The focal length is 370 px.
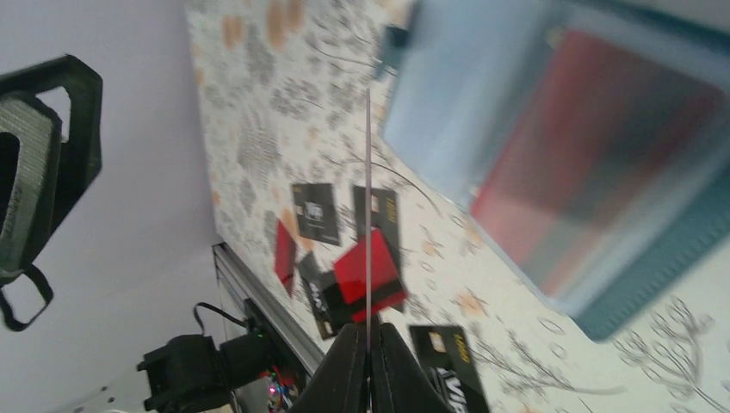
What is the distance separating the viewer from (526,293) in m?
0.171

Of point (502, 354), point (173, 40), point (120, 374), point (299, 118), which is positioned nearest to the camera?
point (502, 354)

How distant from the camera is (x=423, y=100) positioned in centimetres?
18.6

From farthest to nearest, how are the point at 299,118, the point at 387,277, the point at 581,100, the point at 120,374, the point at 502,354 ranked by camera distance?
the point at 120,374 > the point at 299,118 > the point at 387,277 > the point at 502,354 > the point at 581,100

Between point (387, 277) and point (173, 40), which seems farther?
point (173, 40)

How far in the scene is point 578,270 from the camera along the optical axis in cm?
13.4

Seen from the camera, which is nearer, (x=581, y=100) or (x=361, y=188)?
(x=581, y=100)

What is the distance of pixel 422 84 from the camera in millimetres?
185

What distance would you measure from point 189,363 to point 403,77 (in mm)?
413

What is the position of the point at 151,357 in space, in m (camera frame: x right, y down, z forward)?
(-0.254, 0.174, 0.431)

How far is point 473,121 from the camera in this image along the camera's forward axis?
6.49 inches

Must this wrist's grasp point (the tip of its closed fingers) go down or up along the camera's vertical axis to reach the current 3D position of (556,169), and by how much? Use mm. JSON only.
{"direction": "up", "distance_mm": 49}

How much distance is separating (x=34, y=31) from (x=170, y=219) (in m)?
0.334

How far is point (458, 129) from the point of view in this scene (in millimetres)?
172

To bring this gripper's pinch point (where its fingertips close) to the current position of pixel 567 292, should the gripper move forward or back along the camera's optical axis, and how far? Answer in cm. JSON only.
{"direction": "forward", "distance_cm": 4.3}

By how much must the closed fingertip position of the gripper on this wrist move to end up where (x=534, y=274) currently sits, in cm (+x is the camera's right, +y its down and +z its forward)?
(6.6, -0.8, 5.3)

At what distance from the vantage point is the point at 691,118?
102 mm

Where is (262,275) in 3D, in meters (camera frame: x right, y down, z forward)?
(-0.144, 0.092, 0.513)

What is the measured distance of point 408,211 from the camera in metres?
0.230

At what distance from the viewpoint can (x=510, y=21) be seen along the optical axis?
14.8 cm

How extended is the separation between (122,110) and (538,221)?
2.203 ft

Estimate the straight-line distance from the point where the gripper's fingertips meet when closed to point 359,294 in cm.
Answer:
20.4

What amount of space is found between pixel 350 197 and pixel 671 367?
20.5 cm

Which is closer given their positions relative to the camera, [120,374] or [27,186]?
[27,186]

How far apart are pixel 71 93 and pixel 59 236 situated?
571 millimetres

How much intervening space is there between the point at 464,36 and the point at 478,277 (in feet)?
0.387

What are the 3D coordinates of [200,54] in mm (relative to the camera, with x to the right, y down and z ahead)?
(-259, -241, 570)
